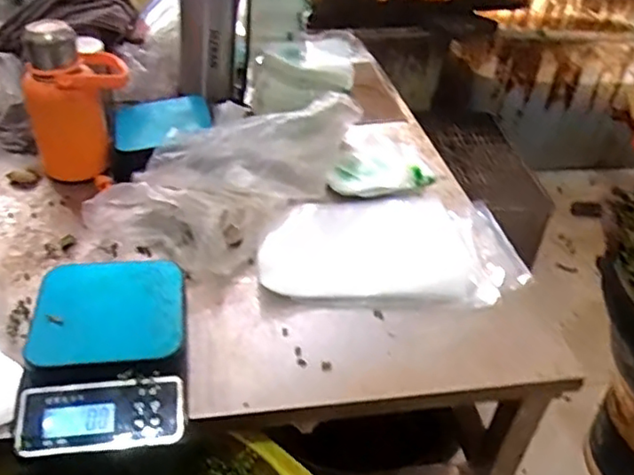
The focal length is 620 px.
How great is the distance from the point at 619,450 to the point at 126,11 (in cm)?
115.1

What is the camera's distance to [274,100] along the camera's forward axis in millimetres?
1140

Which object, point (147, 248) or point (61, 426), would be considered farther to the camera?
point (147, 248)

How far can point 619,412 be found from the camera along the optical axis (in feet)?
3.339

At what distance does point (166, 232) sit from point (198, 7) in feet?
1.300

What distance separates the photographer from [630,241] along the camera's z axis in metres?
0.871

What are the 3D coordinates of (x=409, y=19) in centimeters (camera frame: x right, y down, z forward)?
(23.5, -55.4, 155.5)

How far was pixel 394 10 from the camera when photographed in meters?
1.517

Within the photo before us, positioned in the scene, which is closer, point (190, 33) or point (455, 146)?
point (190, 33)

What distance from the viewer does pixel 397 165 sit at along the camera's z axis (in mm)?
953

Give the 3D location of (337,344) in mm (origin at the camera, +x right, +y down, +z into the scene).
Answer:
(23, 117, 684)

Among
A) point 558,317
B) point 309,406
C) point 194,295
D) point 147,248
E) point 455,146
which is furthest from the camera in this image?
point 455,146

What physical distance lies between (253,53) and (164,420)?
73.4 centimetres

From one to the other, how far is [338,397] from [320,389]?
21 mm

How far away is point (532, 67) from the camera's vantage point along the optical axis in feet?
5.371

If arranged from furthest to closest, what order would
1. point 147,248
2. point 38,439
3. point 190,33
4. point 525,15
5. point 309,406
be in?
1. point 525,15
2. point 190,33
3. point 147,248
4. point 309,406
5. point 38,439

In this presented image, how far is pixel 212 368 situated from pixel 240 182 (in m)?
0.289

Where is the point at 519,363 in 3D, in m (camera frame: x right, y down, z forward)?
(0.214, 0.133, 0.670)

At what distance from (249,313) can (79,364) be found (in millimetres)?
196

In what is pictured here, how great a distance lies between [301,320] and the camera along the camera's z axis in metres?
0.709

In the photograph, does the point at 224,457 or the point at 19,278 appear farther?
the point at 19,278

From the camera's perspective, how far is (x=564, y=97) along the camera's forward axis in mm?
1717

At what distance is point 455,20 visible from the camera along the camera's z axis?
1.668 m
